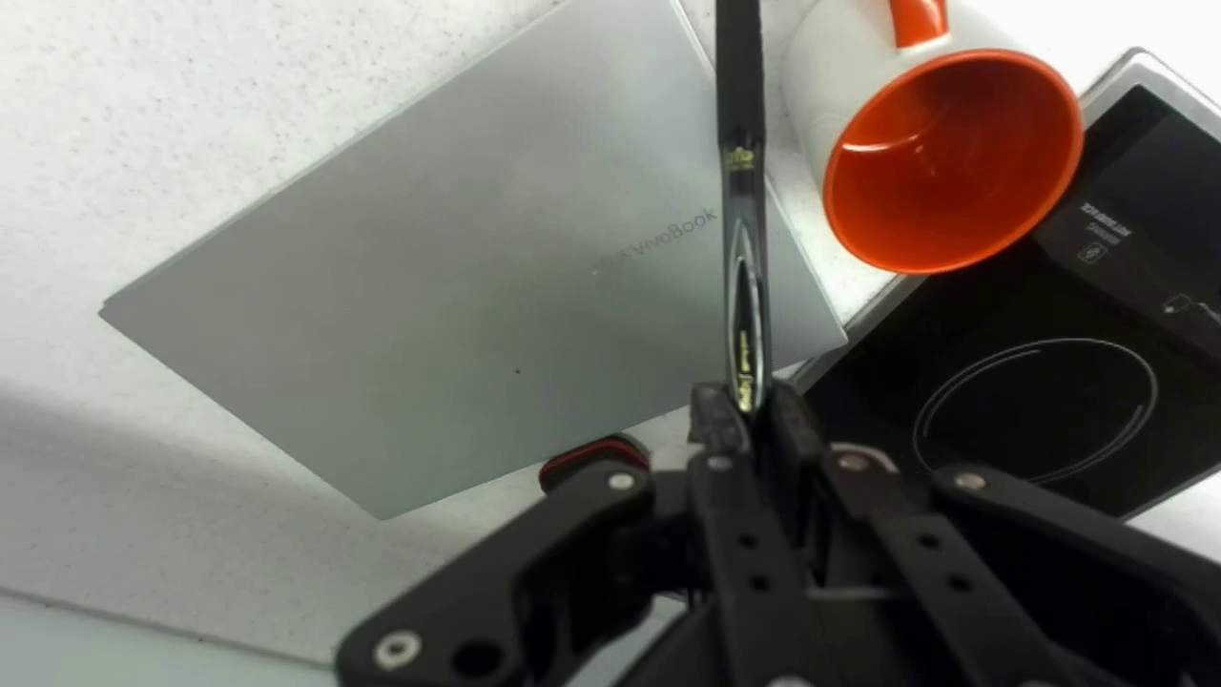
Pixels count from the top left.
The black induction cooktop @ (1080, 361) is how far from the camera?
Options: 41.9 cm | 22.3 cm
41.9 cm
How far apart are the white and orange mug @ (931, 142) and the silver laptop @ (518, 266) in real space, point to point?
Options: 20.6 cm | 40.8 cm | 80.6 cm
20.6 cm
